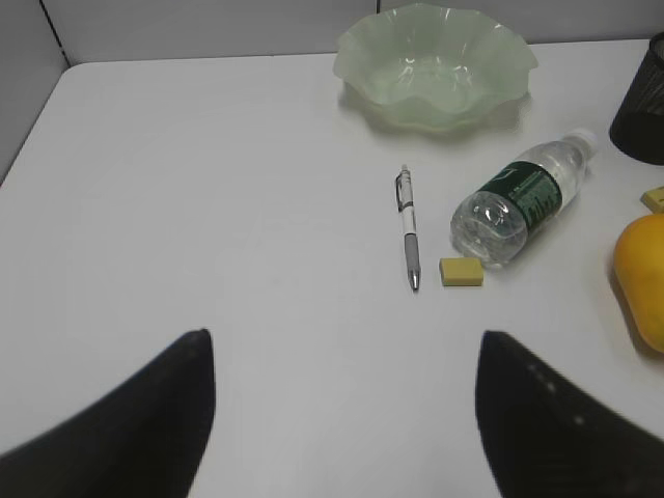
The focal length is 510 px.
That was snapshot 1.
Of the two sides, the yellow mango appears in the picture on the right.
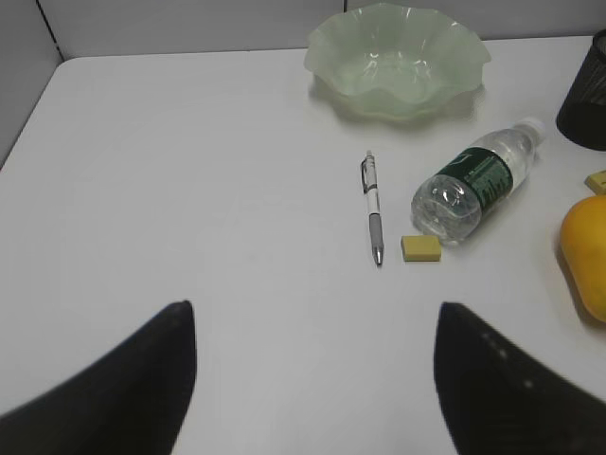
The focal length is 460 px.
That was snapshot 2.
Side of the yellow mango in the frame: right.
